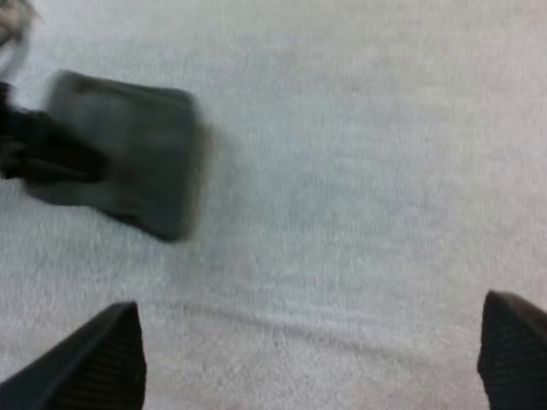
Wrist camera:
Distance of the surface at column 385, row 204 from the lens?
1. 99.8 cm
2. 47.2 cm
2
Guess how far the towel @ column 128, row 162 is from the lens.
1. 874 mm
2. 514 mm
2
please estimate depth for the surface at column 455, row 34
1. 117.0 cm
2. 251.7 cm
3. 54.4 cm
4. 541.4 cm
3
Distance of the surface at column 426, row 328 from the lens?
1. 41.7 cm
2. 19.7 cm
1
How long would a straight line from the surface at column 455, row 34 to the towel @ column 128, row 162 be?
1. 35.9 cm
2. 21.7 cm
1
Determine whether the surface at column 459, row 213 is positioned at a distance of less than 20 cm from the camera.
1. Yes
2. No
2
